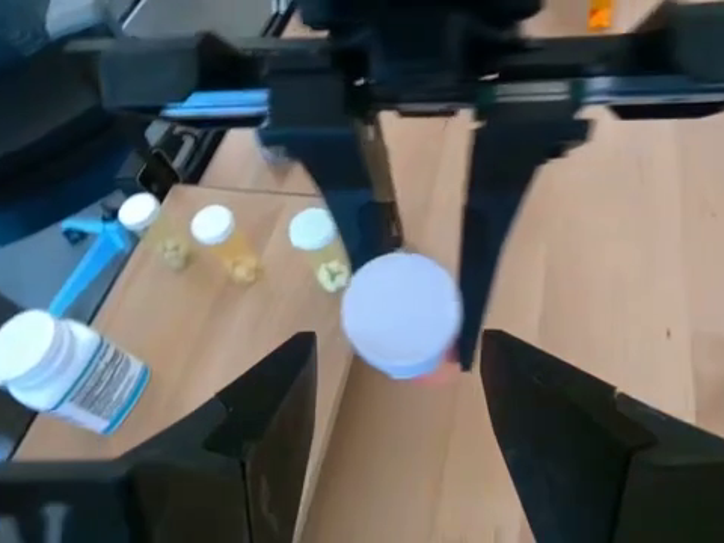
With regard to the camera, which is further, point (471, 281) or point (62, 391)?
point (62, 391)

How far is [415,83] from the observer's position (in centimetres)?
13.2

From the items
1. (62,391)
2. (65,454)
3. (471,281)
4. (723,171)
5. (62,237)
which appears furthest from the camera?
(62,237)

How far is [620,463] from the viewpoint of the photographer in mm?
63

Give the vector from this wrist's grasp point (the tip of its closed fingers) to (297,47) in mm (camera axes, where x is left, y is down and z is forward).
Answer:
(28, -80, 26)

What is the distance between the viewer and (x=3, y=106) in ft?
3.356

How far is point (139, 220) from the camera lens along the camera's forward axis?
1.057 feet

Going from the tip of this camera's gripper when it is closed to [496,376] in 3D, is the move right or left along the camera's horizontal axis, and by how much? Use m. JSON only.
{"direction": "right", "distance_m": 0.019}

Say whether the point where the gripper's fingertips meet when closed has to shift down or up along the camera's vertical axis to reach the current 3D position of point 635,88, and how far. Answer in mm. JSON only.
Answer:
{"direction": "up", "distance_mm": 64}

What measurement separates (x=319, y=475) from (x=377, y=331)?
23.4cm

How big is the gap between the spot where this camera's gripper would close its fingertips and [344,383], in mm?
205

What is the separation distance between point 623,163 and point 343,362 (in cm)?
28.1

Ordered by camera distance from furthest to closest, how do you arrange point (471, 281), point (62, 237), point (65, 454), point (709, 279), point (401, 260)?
point (62, 237) > point (709, 279) > point (65, 454) > point (471, 281) > point (401, 260)

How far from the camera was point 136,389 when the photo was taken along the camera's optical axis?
314 millimetres

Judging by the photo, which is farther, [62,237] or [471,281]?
[62,237]

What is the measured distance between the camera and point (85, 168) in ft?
3.305

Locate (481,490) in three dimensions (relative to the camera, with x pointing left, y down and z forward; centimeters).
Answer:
(-6.9, 12.7, 28.3)

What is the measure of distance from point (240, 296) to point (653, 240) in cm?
30.1

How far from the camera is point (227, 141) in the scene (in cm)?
51.7

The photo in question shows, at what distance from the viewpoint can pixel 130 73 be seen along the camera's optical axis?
0.132 metres

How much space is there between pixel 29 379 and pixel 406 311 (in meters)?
0.240

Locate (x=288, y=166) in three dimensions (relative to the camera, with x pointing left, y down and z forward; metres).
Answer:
(0.071, -0.101, 0.474)

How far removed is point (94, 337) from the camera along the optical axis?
0.279m

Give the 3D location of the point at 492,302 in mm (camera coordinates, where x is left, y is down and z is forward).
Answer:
(-94, 22, 355)

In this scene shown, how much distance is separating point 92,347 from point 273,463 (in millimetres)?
249

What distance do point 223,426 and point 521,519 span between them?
0.260 m
